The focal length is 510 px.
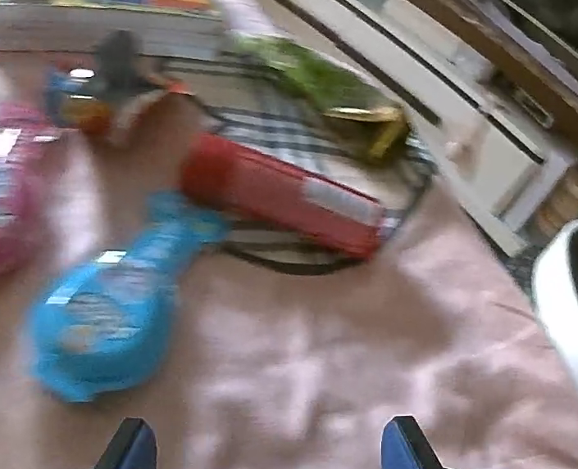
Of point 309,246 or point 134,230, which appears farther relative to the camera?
point 309,246

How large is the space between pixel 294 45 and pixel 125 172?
153mm

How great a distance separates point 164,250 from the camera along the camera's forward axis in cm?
19.0

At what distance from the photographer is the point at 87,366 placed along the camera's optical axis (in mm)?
141

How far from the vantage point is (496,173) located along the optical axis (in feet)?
3.52

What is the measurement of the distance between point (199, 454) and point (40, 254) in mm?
96

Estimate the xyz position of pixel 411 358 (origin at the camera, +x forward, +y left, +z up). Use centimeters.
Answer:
(21.0, -5.3, -5.2)

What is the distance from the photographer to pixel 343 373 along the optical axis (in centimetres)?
19.2

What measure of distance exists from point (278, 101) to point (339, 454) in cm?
21.5

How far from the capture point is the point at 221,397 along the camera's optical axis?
0.542 feet

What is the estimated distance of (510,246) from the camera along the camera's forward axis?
3.616ft

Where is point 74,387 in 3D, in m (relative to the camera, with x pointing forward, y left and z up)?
(0.138, 0.065, -0.045)

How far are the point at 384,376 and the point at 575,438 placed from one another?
0.11 metres

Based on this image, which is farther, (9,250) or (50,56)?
(50,56)

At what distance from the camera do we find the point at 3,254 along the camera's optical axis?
0.16 meters

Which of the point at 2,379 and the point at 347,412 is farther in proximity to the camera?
the point at 347,412

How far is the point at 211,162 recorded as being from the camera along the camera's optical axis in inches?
8.35
